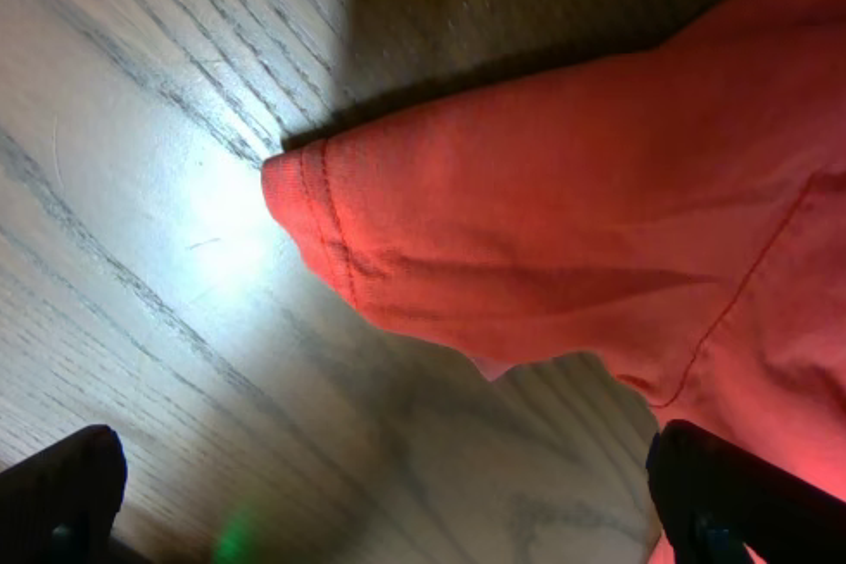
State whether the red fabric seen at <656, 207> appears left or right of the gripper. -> right
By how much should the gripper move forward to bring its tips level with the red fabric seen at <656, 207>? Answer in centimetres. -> 7.8
